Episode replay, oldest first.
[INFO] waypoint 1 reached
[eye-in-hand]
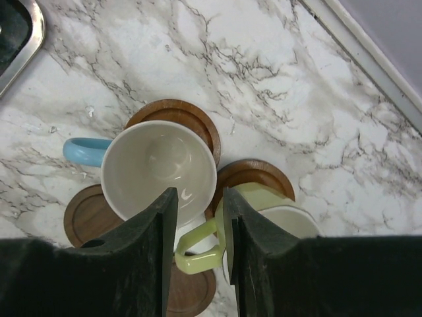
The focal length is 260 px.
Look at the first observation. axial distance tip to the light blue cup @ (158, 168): 97 mm.
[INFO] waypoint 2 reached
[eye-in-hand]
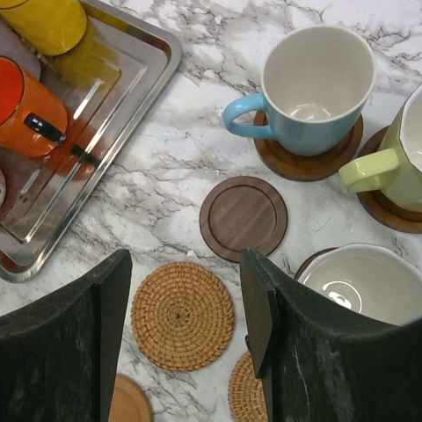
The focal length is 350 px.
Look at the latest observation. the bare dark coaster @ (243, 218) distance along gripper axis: 139 mm.
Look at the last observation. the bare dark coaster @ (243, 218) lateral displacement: 52 mm to the right.
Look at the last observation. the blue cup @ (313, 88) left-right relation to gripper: Right.
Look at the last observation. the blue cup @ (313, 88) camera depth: 323 mm.
